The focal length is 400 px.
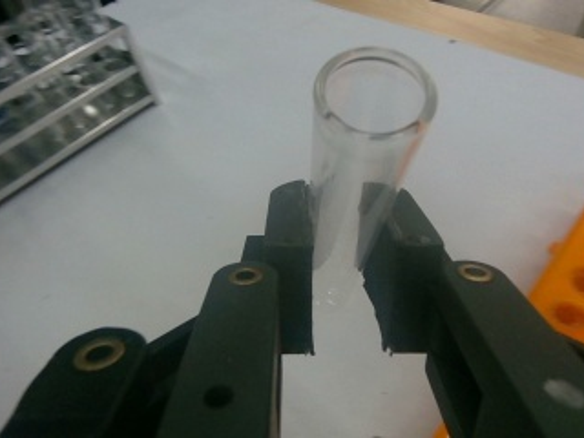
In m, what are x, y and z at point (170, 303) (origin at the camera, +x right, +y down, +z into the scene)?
(-0.072, 0.051, 0.239)

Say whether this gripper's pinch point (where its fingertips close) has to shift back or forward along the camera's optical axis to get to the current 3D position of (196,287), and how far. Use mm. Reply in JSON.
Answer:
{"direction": "forward", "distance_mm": 132}

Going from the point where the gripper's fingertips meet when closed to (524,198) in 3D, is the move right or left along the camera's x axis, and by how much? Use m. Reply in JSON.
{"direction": "right", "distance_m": 0.140}

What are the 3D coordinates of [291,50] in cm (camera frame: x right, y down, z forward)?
(-0.1, -16.8, 39.3)

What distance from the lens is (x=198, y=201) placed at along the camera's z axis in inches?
11.27

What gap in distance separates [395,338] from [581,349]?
33mm

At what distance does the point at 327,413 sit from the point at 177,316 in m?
0.101

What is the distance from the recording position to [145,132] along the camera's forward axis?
0.341m

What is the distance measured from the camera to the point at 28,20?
321 mm

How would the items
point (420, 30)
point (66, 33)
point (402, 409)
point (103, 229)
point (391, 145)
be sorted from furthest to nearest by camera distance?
point (420, 30) → point (66, 33) → point (103, 229) → point (402, 409) → point (391, 145)

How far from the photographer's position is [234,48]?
40.7 cm

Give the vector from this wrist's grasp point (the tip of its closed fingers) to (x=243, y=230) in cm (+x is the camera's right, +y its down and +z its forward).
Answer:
(-4.5, -0.1, 15.4)

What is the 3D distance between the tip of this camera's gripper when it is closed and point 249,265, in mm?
40

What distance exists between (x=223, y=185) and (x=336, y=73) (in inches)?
9.11

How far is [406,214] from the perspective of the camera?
8.8 cm

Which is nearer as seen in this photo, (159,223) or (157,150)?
(159,223)

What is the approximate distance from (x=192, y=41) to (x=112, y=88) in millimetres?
126

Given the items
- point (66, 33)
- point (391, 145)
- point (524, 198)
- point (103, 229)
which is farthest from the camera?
point (66, 33)

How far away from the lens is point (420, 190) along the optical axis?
268 millimetres

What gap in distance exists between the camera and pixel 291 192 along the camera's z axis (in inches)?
3.98

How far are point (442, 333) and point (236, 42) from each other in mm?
404

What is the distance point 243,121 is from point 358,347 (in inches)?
8.28

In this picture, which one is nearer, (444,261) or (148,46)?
(444,261)

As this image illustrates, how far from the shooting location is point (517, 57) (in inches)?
14.82

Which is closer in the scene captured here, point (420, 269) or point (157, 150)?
point (420, 269)

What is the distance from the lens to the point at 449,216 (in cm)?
25.2

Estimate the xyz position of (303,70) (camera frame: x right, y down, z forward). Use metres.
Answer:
(0.011, -0.139, 0.369)
